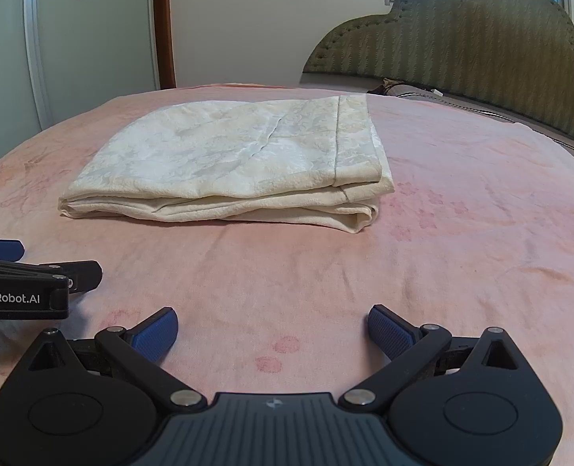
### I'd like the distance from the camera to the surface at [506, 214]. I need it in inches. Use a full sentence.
The surface at [506, 214] is at a depth of 9.7 in.

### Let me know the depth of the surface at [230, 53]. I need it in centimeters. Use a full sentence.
The distance between the lens and the surface at [230, 53] is 133.4 cm.

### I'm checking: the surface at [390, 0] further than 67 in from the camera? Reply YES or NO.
NO

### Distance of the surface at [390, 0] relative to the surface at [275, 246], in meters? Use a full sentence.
The surface at [390, 0] lies at a distance from the surface at [275, 246] of about 1.496 m.

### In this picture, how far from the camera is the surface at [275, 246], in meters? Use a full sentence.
In camera coordinates, the surface at [275, 246] has a depth of 0.193 m.

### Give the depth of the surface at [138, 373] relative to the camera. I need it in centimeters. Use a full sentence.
Seen from the camera, the surface at [138, 373] lies at a depth of 6.4 cm.

